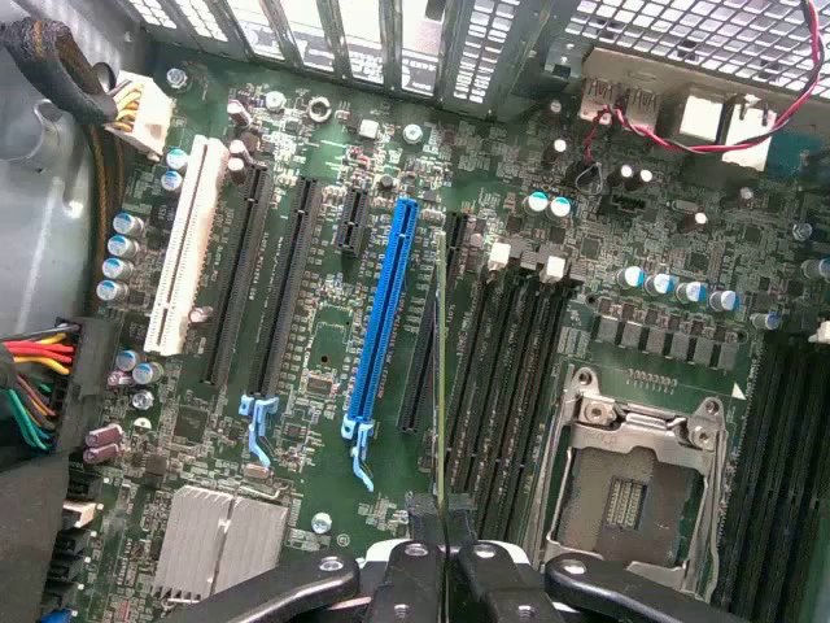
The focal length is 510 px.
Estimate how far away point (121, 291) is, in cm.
20.5
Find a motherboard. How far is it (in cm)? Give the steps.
Pixel: (617, 291)
Endpoints: (121, 334), (753, 405)
Span in the image = √((753 - 121)² + (405 - 334)²) = 636 px
Physical span ≈ 26.8 cm
Distance = focal length · physical span / span in the image = 510 · 26.8 / 636 = 21.5 cm
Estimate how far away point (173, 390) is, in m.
0.21
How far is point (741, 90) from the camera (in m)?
0.18
